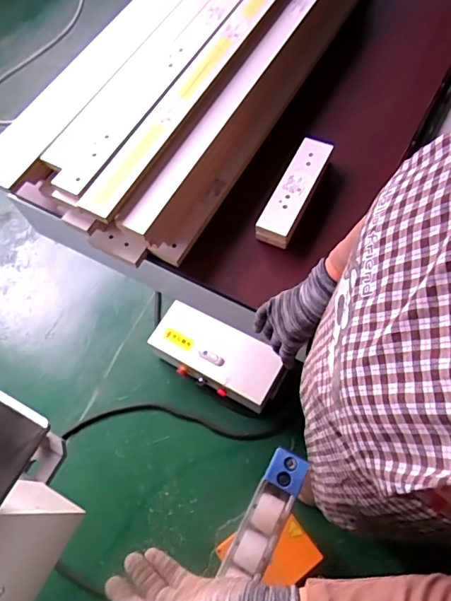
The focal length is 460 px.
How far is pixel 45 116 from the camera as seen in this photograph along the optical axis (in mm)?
784

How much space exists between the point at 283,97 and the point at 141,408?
1021 mm

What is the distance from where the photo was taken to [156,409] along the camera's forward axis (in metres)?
1.48

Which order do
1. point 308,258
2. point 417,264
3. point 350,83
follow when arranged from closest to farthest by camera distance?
point 417,264
point 308,258
point 350,83

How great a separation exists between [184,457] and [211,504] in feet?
0.52

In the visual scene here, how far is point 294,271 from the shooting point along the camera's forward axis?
2.428ft

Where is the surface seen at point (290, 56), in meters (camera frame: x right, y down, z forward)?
(0.124, -0.461, 0.873)

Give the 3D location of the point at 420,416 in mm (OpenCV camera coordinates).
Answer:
(120, 71, 284)

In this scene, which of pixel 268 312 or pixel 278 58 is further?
pixel 278 58

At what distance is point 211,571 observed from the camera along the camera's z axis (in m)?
1.28

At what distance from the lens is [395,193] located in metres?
0.36

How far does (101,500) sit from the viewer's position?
1.32 metres

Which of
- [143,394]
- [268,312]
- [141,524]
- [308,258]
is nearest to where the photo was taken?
[268,312]

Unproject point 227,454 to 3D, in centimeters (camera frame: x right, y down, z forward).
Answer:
(0.7, 45.5, 136.5)

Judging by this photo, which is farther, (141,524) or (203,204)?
(141,524)

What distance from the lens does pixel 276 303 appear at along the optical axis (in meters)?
0.68

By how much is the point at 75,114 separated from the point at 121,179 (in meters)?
0.19

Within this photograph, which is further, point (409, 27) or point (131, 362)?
point (131, 362)

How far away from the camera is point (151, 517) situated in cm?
134.9

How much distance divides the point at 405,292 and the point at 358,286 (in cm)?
5.4

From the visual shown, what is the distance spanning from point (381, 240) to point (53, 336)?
4.844 feet

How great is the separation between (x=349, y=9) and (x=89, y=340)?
123.8cm

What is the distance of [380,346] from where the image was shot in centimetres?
31.8
